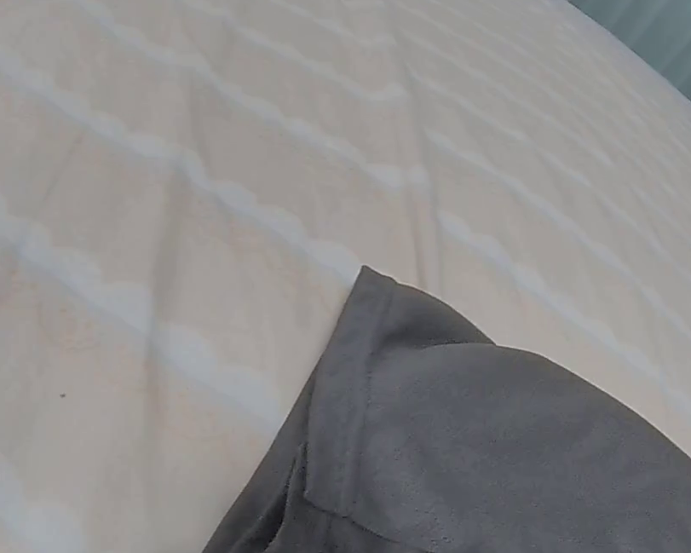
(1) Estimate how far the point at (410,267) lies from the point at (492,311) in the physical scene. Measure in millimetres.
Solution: 49 mm or so.
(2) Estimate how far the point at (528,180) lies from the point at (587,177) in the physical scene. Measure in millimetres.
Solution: 89 mm or so.
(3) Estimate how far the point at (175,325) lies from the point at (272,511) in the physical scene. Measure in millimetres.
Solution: 77 mm or so.
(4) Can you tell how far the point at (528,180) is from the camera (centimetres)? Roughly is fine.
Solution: It's about 31 cm away.
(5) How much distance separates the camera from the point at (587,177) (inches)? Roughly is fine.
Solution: That's 14 in.
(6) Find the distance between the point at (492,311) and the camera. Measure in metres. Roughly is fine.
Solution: Depth: 0.22 m.
